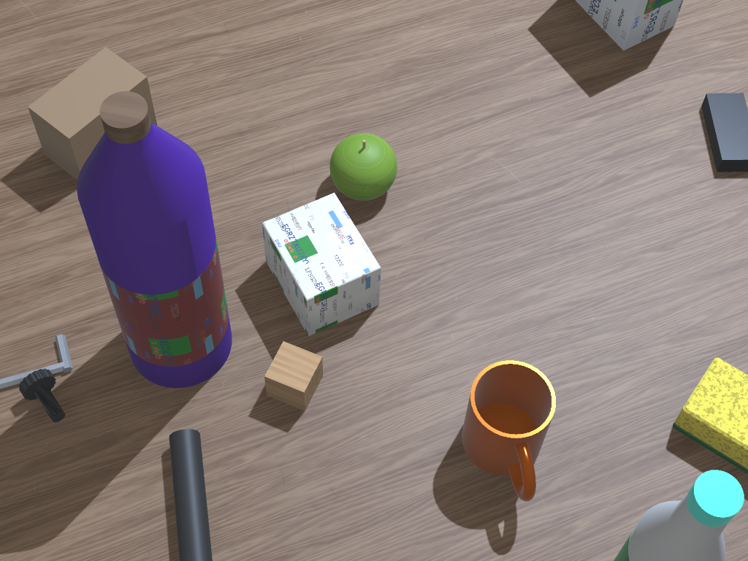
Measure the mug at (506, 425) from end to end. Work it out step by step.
Physical size ≈ 9.6 cm
Edges: (495, 474), (521, 362)
Size in the image = √((521 - 495)² + (474 - 362)²) = 115 px
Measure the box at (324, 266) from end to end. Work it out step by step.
Physical size ≈ 10.5 cm
Edges: (292, 209), (352, 316)
Size in the image = √((352 - 292)² + (316 - 209)²) = 123 px
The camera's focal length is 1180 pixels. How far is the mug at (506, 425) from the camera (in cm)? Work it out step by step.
Depth = focal length × physical size / size in the image = 1180 × 9.6 / 115 = 98.5 cm
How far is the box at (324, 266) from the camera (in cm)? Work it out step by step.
Depth = focal length × physical size / size in the image = 1180 × 10.5 / 123 = 100.7 cm
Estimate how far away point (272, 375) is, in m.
0.955
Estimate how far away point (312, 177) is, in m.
1.102
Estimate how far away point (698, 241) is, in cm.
107.6
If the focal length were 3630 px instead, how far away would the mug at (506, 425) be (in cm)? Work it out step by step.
Depth = focal length × physical size / size in the image = 3630 × 9.6 / 115 = 303.0 cm
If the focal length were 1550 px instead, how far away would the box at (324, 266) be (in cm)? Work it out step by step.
Depth = focal length × physical size / size in the image = 1550 × 10.5 / 123 = 132.3 cm
